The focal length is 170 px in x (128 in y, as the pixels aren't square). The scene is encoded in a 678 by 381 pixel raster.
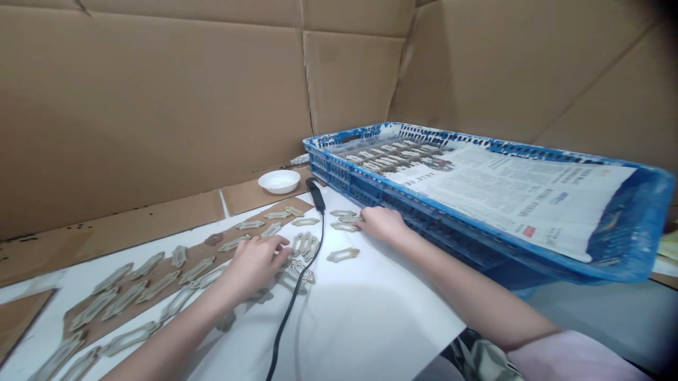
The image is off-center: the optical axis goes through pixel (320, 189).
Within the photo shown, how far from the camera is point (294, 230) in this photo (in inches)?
14.26

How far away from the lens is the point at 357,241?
33.1cm

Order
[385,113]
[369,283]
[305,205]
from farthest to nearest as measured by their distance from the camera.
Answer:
[385,113] → [305,205] → [369,283]

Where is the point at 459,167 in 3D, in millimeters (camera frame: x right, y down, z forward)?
(331, -71, 400)

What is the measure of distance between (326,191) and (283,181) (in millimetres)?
131

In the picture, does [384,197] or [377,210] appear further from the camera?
[384,197]

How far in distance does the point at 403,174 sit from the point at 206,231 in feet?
1.550

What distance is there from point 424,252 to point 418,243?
17mm

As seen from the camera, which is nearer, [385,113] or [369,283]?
[369,283]

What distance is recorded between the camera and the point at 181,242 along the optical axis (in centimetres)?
35.2

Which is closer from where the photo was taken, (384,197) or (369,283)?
(369,283)

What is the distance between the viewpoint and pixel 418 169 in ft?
1.312

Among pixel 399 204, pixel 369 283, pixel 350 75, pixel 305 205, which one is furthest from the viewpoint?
pixel 350 75

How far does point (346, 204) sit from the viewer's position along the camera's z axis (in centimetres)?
43.3

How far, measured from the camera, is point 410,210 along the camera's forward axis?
309 mm

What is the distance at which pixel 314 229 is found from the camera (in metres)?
0.363

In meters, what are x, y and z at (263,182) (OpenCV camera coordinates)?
(-0.162, -0.027, 0.464)

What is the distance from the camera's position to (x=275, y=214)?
406 mm

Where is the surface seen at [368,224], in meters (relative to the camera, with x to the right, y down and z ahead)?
(0.083, 0.082, 0.299)

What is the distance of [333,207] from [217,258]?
273 mm

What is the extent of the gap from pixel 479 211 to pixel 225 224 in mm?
494

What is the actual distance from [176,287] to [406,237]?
14.98 inches

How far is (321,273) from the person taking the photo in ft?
0.926
